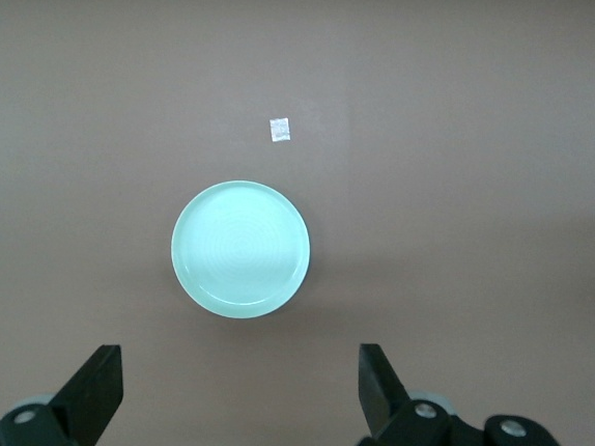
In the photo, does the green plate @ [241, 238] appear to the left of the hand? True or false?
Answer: True
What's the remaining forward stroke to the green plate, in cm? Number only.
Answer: 38.2
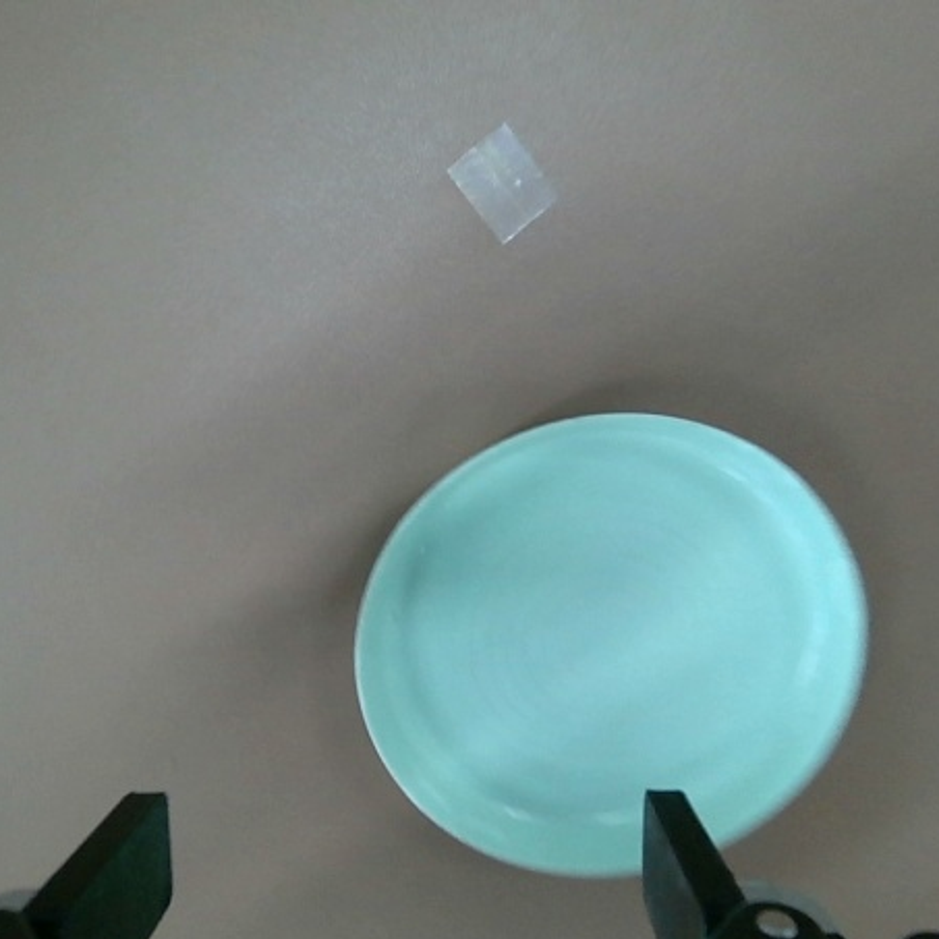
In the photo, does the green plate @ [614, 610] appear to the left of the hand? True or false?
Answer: False
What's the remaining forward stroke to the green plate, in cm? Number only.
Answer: 13.7
